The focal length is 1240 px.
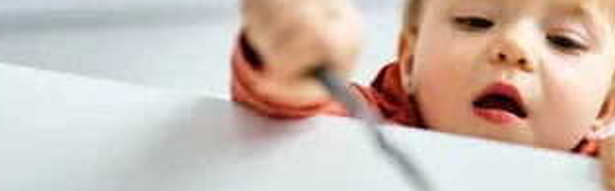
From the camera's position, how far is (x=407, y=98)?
0.96m

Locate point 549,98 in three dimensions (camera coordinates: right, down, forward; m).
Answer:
(0.17, 0.00, 0.85)

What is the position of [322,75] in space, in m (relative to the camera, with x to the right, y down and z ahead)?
(0.01, -0.01, 0.54)

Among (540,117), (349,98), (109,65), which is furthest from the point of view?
(109,65)

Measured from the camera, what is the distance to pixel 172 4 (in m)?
2.43

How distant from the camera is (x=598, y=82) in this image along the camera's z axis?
882mm

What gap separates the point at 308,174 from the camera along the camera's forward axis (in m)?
0.59

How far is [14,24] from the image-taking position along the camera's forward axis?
2394 millimetres

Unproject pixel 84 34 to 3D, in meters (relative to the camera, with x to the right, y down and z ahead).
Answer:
(-0.42, -0.11, 2.33)

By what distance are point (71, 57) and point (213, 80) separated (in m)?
0.31

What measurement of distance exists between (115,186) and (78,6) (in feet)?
6.11

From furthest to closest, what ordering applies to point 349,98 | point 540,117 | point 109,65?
1. point 109,65
2. point 540,117
3. point 349,98

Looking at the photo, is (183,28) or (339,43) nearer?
(339,43)

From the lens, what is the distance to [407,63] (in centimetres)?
97

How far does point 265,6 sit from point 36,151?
148 mm

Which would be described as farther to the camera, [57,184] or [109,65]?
[109,65]

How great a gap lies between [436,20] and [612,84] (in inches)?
6.3

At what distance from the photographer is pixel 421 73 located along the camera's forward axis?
0.90 meters

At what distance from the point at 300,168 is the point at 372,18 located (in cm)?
179

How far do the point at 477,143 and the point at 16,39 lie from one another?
1.83 metres

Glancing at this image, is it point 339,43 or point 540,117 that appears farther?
point 540,117

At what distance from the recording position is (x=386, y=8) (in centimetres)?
243

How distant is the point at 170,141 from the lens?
601 mm
